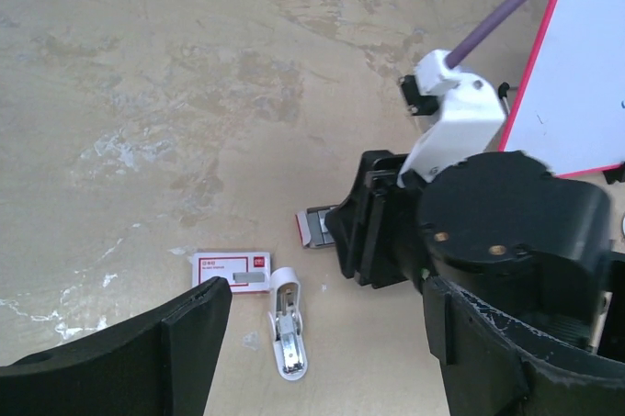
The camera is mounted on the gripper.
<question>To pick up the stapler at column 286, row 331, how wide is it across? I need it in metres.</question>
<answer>0.029 metres, roughly.</answer>
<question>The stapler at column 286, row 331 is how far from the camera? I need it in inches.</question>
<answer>Depth: 14.0 inches.</answer>
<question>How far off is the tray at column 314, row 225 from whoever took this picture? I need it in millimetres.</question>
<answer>About 402 millimetres.</answer>
